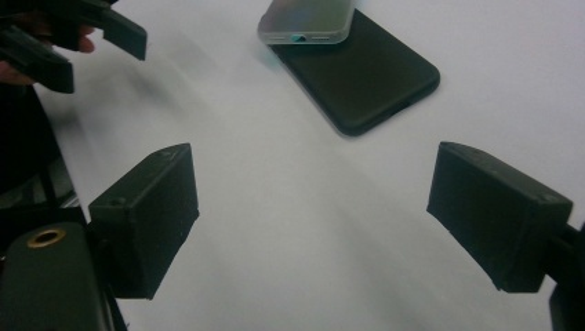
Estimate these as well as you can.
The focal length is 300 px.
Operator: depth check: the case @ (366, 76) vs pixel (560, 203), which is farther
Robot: I'd go with the case @ (366, 76).
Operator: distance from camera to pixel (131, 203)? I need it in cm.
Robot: 6.5 cm.
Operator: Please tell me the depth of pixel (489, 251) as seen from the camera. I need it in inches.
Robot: Depth: 3.0 in.
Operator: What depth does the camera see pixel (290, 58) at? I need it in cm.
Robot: Maybe 24.1 cm.
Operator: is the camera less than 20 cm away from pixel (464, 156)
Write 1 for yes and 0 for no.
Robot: 1
